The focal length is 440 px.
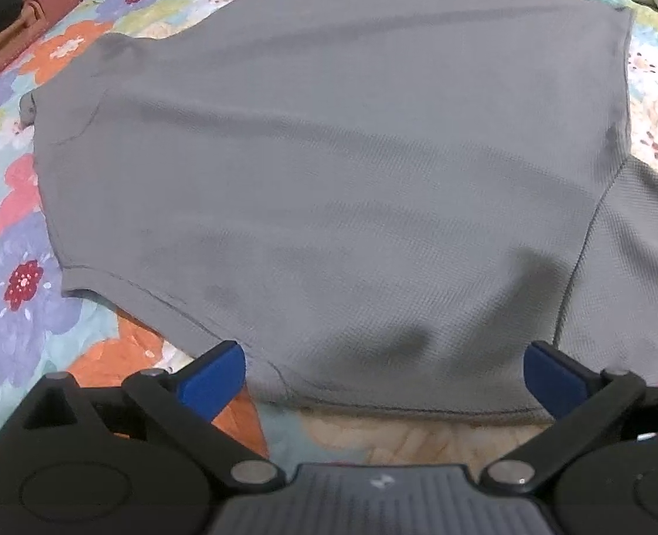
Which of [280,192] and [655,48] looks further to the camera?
[655,48]

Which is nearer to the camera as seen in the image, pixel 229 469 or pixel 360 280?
pixel 229 469

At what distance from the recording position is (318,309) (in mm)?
275

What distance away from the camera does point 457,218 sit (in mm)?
300

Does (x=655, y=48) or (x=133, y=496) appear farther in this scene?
(x=655, y=48)

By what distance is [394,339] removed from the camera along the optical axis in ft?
0.853

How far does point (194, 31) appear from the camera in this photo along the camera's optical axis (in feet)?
1.584

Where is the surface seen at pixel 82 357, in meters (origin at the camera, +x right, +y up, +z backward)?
(-0.177, -0.065, -0.273)

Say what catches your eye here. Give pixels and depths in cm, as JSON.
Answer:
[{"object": "grey T-shirt", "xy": [328, 162], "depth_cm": 34.0}]

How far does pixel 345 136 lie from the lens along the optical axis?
0.353 m

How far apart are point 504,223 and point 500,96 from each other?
155 millimetres

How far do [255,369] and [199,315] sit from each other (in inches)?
2.23

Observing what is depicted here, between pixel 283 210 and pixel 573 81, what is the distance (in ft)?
1.075

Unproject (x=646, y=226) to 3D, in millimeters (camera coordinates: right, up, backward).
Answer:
(246, 29, -276)

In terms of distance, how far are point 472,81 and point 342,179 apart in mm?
177

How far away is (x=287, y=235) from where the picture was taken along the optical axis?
1.006ft

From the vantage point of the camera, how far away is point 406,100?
37.2cm

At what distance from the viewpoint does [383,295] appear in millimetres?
276
